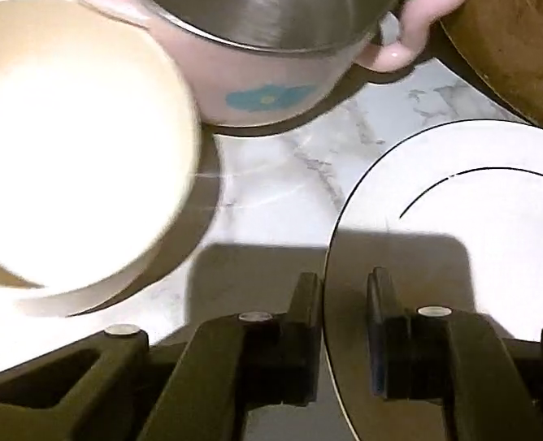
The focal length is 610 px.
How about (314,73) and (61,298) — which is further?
(314,73)

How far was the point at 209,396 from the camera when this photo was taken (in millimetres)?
79

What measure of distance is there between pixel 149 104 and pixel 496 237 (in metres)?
0.130

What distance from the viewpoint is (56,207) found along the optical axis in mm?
235

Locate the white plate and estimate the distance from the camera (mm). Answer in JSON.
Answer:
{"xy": [531, 215], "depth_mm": 195}

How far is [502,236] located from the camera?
7.56 inches

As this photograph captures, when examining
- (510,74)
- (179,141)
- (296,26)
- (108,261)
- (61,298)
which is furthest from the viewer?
(510,74)

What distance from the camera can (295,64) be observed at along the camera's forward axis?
0.208m

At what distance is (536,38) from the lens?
0.263m

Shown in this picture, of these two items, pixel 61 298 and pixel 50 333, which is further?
pixel 50 333

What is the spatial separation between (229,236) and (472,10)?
0.152 m

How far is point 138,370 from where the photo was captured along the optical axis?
0.092 m

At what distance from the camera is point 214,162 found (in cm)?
26.2

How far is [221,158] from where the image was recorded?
0.263 metres

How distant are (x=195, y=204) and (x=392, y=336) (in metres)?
0.154

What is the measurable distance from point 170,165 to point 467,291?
0.356ft

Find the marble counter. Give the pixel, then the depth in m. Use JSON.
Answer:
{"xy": [285, 167], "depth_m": 0.271}

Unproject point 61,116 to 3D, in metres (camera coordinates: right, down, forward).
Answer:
(-0.088, -0.041, 0.240)

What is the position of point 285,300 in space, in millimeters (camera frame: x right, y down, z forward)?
(5, 33, 246)
